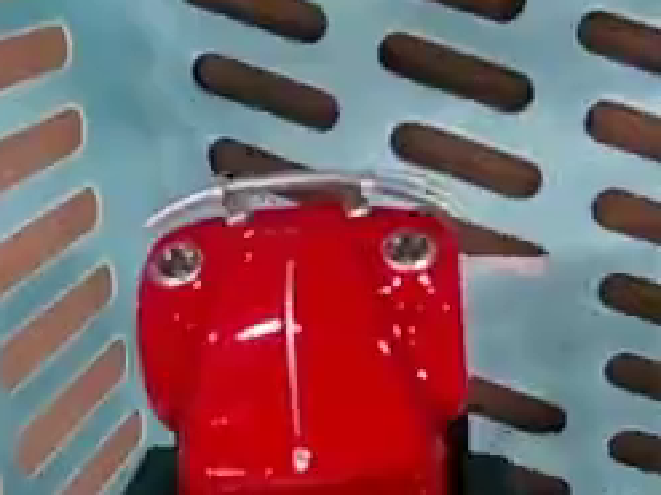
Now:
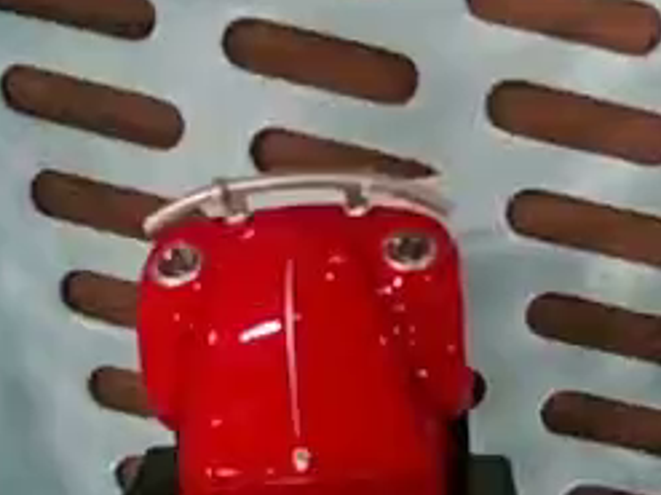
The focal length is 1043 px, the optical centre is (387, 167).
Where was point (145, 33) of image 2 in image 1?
[330, 125]
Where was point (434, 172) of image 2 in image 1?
[544, 252]
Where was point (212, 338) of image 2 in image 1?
moved
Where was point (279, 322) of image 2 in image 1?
moved
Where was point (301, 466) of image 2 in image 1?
moved
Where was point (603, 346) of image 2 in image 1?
out of view
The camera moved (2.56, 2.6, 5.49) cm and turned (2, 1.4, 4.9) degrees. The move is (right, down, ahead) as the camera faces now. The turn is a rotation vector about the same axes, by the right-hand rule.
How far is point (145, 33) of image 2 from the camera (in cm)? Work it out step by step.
In image 1: (330, 125)
Lens distortion: small
Corrected for the turn = (330, 125) rotated by (-2, -1.4, -4.9) degrees = (303, 167)
Parallax in x = 303 - 145 = 158 px
Pixels from centre = 303 - 387 = -84 px
Depth = (focal length * move right - pixels from centre * move ahead) / parallax = (1043 * 2.56 - (-84) * 5.49) / 158 = (2670.08 - (-461.16)) / 158 = 3131.24 / 158 = 19.8 cm
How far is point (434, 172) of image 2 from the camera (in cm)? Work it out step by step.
In image 1: (544, 252)
Lens distortion: small
Corrected for the turn = (544, 252) rotated by (-2, -1.4, -4.9) degrees = (527, 276)
Parallax in y = 276 - 172 = 104 px
Pixels from centre = 276 - 167 = 109 px
Depth = (focal length * move down - pixels from centre * move ahead) / parallax = (1043 * 2.6 - 109 * 5.49) / 104 = (2711.8 - 598.41) / 104 = 2113.39 / 104 = 20.3 cm
